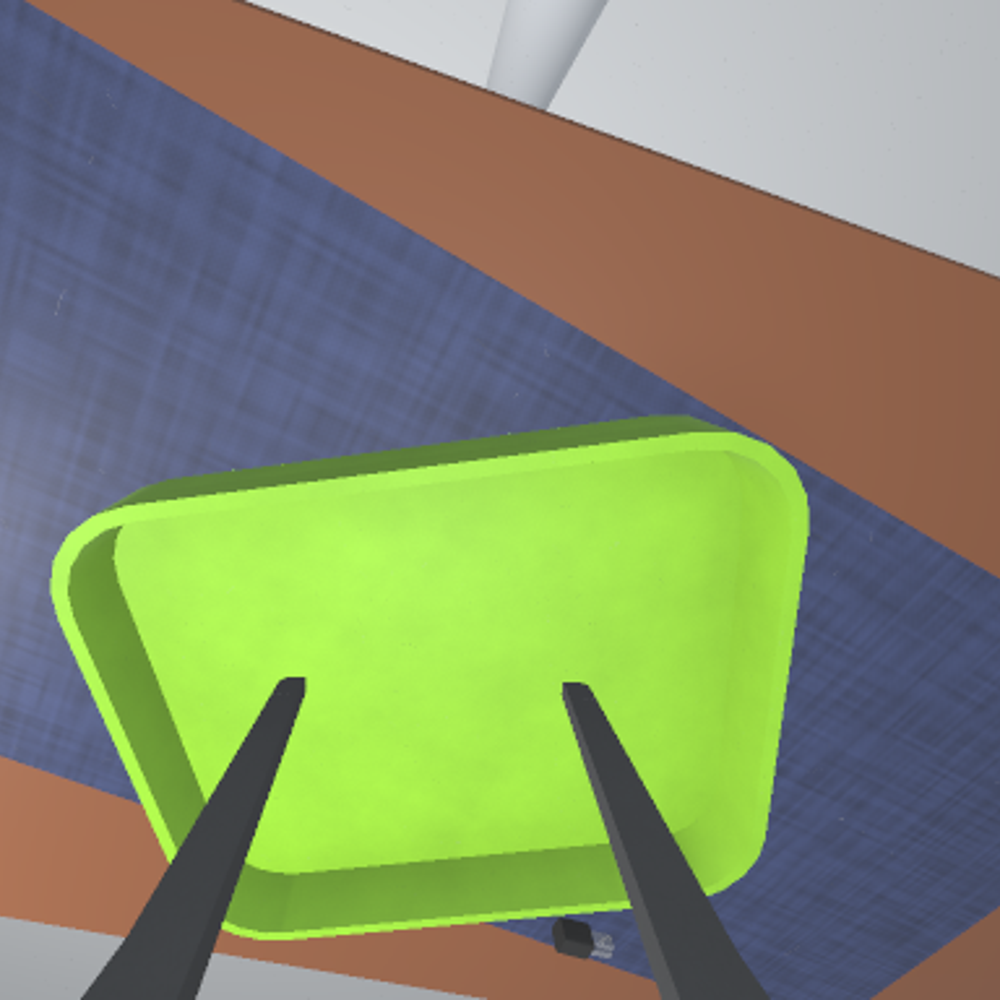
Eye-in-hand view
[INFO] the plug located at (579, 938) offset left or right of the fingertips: Right 9.2 cm
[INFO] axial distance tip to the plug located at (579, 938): 9.4 cm
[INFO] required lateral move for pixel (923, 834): Right
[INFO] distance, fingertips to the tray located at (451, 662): 11.9 cm
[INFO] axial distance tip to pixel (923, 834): 10.9 cm
